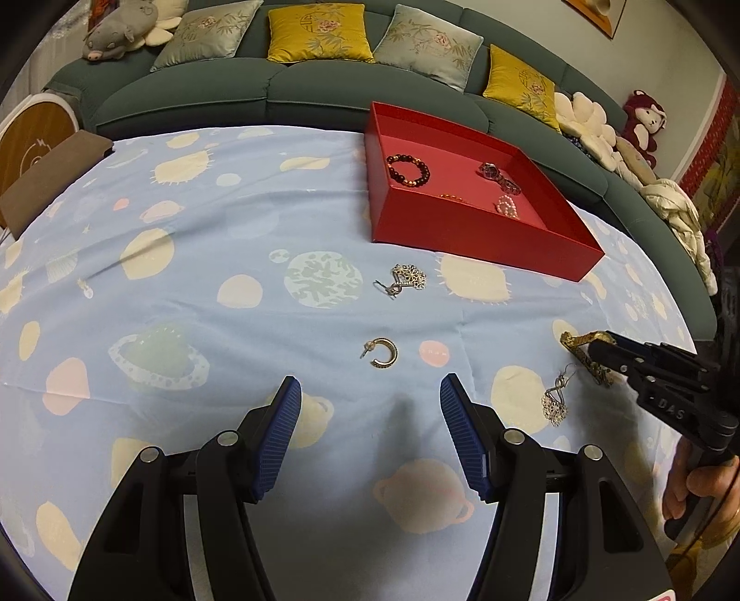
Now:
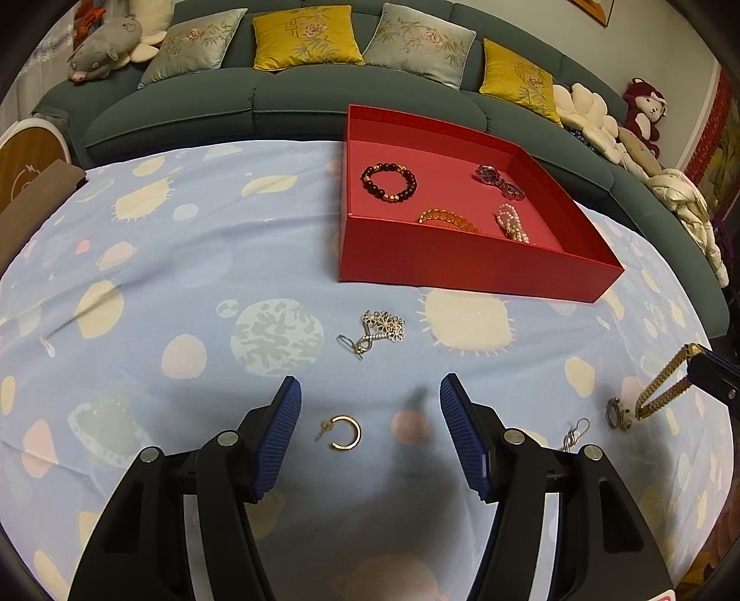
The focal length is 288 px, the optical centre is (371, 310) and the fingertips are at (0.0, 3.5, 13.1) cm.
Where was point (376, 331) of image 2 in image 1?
[403, 280]
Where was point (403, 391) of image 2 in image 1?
[427, 325]
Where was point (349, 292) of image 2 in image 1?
[381, 250]
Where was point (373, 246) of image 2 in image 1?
[404, 214]
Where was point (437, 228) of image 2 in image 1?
[455, 203]
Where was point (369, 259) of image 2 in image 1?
[398, 226]
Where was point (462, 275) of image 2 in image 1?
[470, 246]
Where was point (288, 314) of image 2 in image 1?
[332, 263]
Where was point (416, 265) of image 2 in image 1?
[434, 234]
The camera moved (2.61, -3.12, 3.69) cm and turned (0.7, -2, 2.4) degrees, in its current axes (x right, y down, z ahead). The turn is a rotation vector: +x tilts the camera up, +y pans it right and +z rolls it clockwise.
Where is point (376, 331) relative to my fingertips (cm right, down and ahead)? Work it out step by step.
In image 1: (403, 280)
Lens distortion: small
Corrected for the turn = (403, 280) rotated by (-0.7, 2, -2.4) degrees = (412, 282)
Shift in y = 282 - 331 = -49 px
Pixels from centre = 282 - 310 = -28 px
Depth = (focal length · move down - pixels from centre · move ahead) / shift = (288 · (-3.12) - (-28) · 3.69) / (-49) = (-898.56 - (-103.32)) / (-49) = -795.24 / (-49) = 16.2 cm
Right of the camera = (x - centre x) · depth / focal length = (376 - 371) · 16.2 / 288 = 0.3 cm
Down from the camera = (y - centre y) · depth / focal length = (331 - 310) · 16.2 / 288 = 1.2 cm
Offset = (right, down, depth) - fingertips = (0.3, 1.2, 16.2) - (0.0, 3.5, 13.1) = (0.3, -2.3, 3.1) cm
Would the fingertips close on that exact spot? no
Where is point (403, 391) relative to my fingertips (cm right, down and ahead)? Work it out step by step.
In image 1: (427, 325)
Lens distortion: small
Corrected for the turn = (427, 325) rotated by (-0.7, 2, -2.4) degrees = (438, 326)
Shift in y = 326 - 391 = -65 px
Pixels from centre = 326 - 310 = 16 px
Depth = (focal length · move down - pixels from centre · move ahead) / shift = (288 · (-3.12) - 16 · 3.69) / (-65) = (-898.56 - 59.04) / (-65) = -957.6 / (-65) = 14.7 cm
Right of the camera ≈ 1.7 cm
Down from the camera ≈ 4.3 cm
Offset = (right, down, depth) - fingertips = (1.7, 4.3, 14.7) - (0.0, 3.5, 13.1) = (1.7, 0.8, 1.6) cm
Would the fingertips close on that exact spot? maybe
